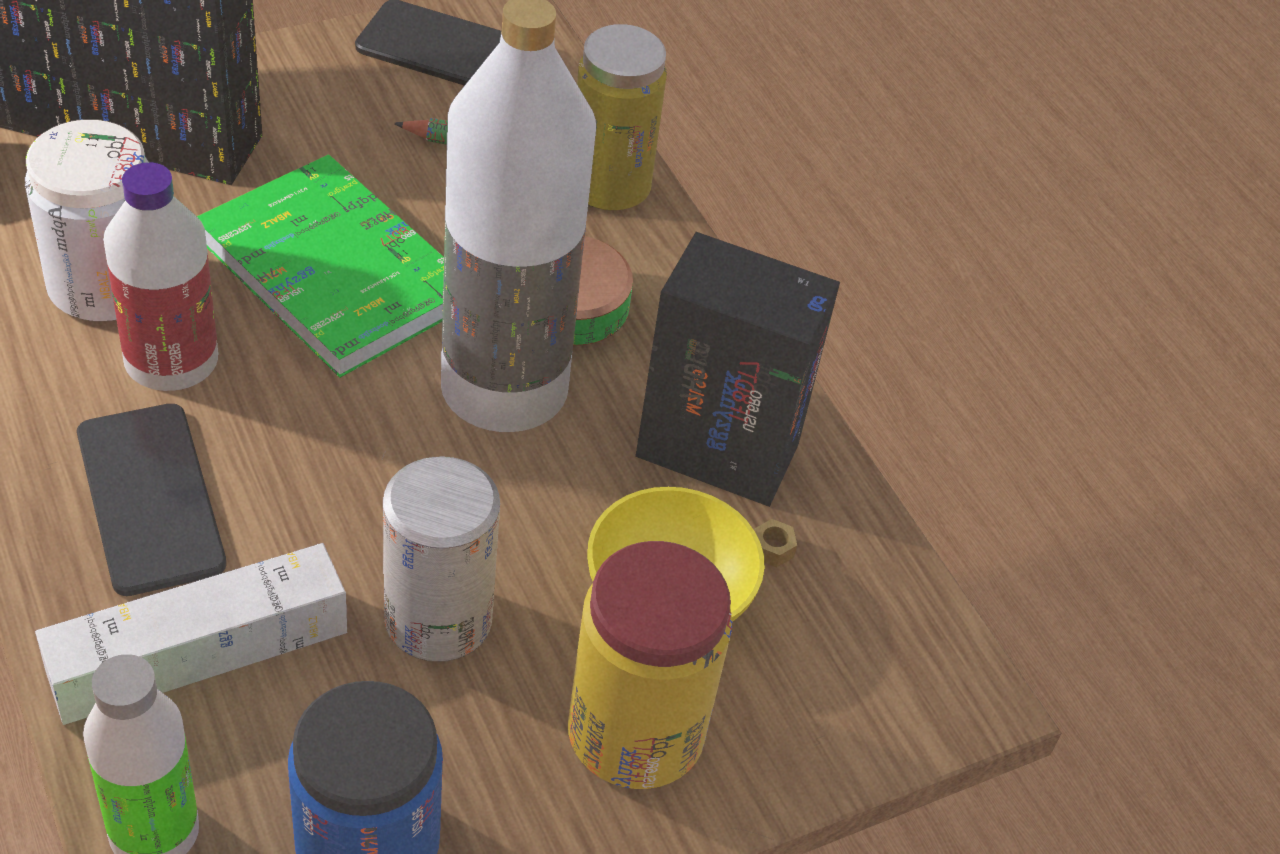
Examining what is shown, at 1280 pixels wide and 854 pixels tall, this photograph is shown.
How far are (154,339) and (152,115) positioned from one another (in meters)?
0.23

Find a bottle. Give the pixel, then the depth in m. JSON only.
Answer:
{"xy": [160, 283], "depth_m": 1.144}

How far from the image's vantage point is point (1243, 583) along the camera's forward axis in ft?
7.72

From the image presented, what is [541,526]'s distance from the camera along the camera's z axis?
1.18m

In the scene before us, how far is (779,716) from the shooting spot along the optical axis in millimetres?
1098

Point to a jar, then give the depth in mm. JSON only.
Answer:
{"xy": [623, 111], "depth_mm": 1301}

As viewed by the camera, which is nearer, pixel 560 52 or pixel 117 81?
pixel 117 81

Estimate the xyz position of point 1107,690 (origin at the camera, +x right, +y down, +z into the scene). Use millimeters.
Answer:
(572, 322, 2220)

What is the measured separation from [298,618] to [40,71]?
50.3 centimetres

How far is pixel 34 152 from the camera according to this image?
1.18 meters

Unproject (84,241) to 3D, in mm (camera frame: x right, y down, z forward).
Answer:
(-364, -122, 1189)

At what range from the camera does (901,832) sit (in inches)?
81.20

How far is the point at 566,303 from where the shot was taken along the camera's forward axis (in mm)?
1158

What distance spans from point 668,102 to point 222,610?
6.392 feet

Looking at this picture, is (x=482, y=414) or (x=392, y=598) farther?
(x=482, y=414)

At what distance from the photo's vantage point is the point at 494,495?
1.03 metres

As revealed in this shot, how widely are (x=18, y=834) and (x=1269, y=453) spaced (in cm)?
168.5

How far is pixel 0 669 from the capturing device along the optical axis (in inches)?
82.02

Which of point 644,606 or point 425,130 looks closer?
point 644,606
